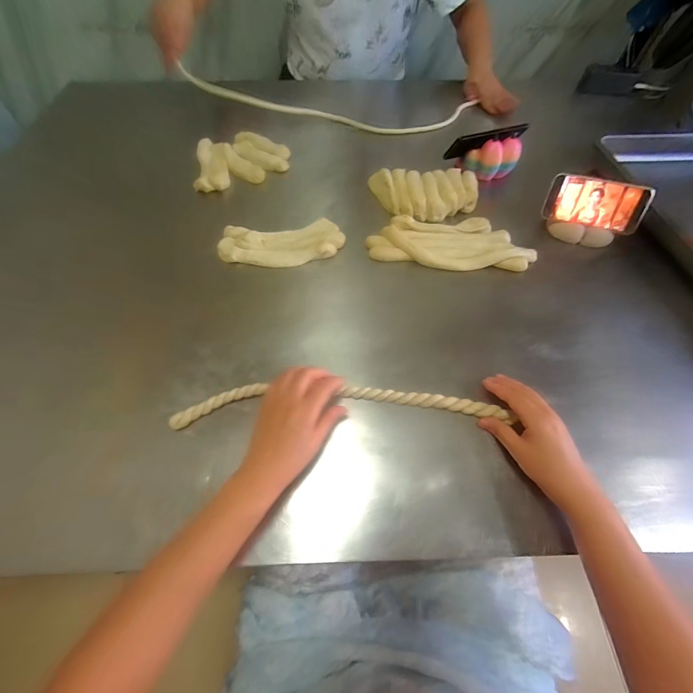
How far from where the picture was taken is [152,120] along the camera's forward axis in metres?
1.093

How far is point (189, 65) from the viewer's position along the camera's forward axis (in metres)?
1.181

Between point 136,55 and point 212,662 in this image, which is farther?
point 136,55

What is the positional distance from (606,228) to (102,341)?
4.039ft

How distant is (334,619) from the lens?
404 mm

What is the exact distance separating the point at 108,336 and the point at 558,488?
3.700ft

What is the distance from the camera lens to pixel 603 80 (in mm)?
943

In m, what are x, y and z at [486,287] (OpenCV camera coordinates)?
(0.222, -0.095, 0.532)

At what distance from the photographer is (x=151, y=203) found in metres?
1.133

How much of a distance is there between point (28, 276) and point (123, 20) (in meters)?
1.116

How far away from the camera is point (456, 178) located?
64.2 centimetres

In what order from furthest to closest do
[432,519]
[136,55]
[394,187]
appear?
[136,55] → [394,187] → [432,519]

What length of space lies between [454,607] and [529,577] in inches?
4.59

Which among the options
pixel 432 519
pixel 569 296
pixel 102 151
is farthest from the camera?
pixel 102 151

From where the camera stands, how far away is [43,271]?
2.600 ft

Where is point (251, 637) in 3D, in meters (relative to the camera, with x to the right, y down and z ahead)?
(-0.120, 0.368, 0.421)

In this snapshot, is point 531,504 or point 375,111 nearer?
point 531,504

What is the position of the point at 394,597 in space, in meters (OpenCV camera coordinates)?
(0.063, 0.330, 0.439)

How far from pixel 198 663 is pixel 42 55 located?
1910 millimetres

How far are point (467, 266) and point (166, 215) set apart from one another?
109.3cm

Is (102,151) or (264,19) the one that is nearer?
(102,151)

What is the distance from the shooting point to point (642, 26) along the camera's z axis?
3.664ft

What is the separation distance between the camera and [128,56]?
4.139ft
